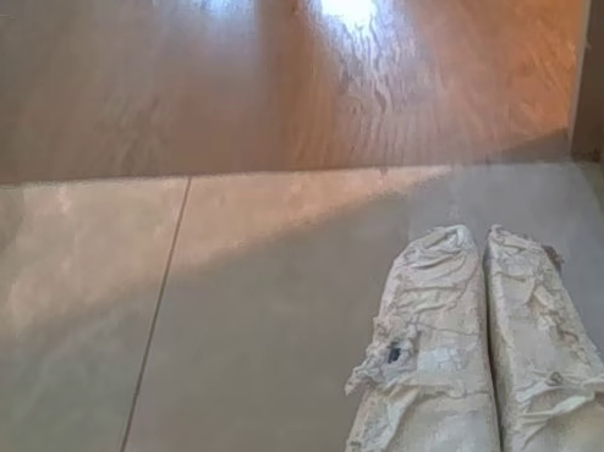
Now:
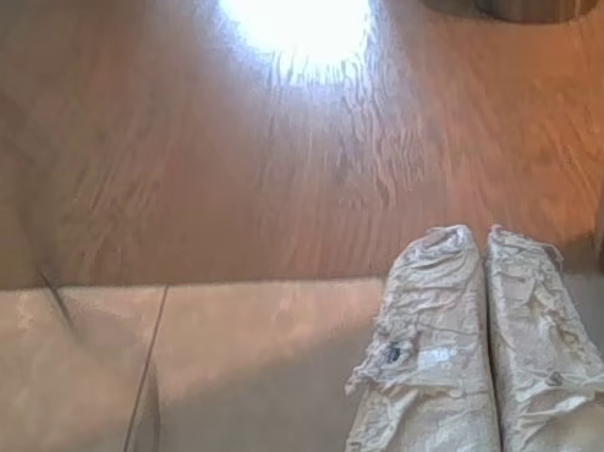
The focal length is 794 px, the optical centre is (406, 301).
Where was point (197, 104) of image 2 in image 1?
[211, 33]
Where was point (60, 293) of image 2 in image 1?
[96, 184]
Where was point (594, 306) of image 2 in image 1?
[568, 188]
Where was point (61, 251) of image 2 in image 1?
[95, 151]
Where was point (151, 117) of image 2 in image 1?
[170, 44]
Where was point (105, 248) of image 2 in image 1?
[134, 148]
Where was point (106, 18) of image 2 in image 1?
out of view
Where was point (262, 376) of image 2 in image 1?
[277, 244]
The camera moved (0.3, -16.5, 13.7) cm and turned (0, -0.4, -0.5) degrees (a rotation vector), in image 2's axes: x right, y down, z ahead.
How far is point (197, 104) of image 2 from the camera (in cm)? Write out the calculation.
Match in image 1: (211, 33)
Lens distortion: small
With the camera's turn undone = (211, 33) rotated by (0, 0.4, 0.5) degrees = (219, 32)
Shift in y = 32 - 104 = -72 px
Pixels from centre = 32 - 301 = -269 px
Depth = (focal length · move down - pixels from centre · move ahead) / shift = (794 · (-16.5) - (-269) · 13.7) / (-72) = (-13101 - (-3685.3)) / (-72) = -9415.7 / (-72) = 130.8 cm
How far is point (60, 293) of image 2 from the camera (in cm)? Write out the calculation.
Match in image 1: (96, 184)
Lens distortion: small
With the camera's turn undone = (96, 184) rotated by (0, 0.4, 0.5) degrees = (103, 182)
Shift in y = 182 - 293 = -111 px
Pixels from centre = 182 - 301 = -119 px
Depth = (focal length · move down - pixels from centre · move ahead) / shift = (794 · (-16.5) - (-119) · 13.7) / (-111) = (-13101 - (-1630.3)) / (-111) = -11470.7 / (-111) = 103.3 cm
